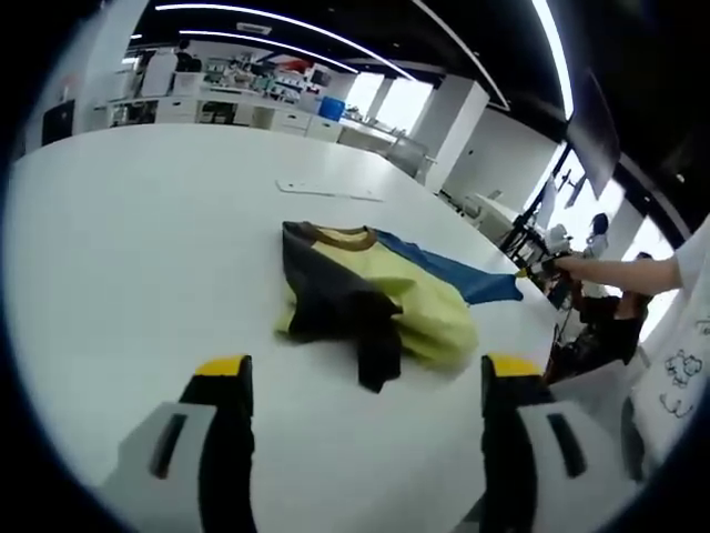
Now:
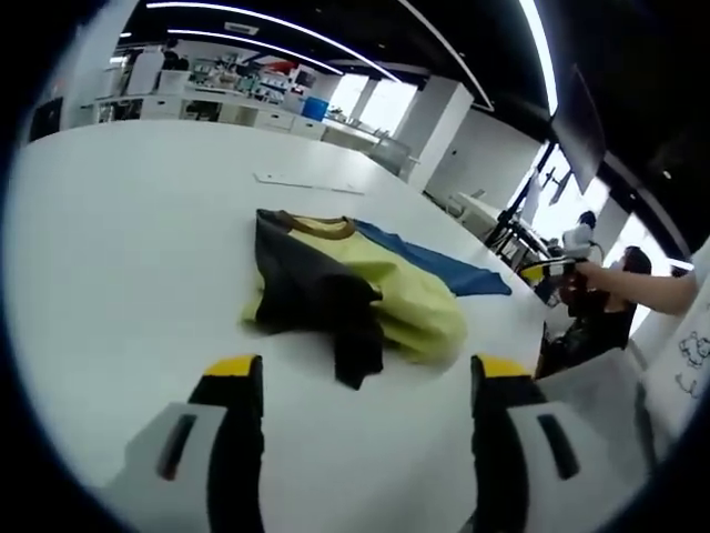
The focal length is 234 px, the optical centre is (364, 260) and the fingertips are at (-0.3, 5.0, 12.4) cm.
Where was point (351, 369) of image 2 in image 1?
[372, 376]
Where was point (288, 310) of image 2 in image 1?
[317, 321]
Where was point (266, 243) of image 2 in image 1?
[293, 257]
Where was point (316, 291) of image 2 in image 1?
[342, 305]
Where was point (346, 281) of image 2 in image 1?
[369, 296]
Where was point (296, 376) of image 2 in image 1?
[322, 383]
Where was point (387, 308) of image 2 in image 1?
[406, 321]
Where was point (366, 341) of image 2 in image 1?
[386, 350]
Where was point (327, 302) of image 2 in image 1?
[352, 315]
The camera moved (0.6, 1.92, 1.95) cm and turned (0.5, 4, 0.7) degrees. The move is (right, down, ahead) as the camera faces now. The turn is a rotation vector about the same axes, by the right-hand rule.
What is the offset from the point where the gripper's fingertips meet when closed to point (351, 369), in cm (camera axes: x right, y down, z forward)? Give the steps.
Match in image 1: (372, 376)
Lens distortion: too large to triangulate
Depth by eye ≈ 18.9 cm
Right of the camera ≈ -1.1 cm
Down from the camera ≈ 9.6 cm
Offset = (right, down, depth) - fingertips = (-1.1, 9.6, 18.9) - (-0.3, 5.0, 12.4) = (-0.8, 4.6, 6.5) cm
Would closing now pinch that exact spot? no
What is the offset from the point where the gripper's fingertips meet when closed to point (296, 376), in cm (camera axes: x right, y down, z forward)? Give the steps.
Match in image 1: (322, 383)
Lens distortion: too large to triangulate
Depth by eye ≈ 16.5 cm
Right of the camera ≈ -5.4 cm
Down from the camera ≈ 9.3 cm
Offset = (right, down, depth) - fingertips = (-5.4, 9.3, 16.5) - (-0.3, 5.0, 12.4) = (-5.1, 4.3, 4.1) cm
Would closing now pinch that exact spot? no
